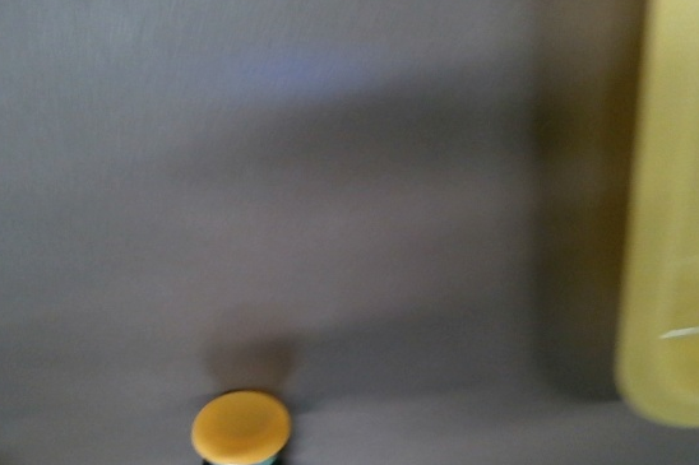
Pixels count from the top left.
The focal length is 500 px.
Please work out how wide the round yellow-orange cap is. Use centimetres. Return JSON. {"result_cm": 3.8}
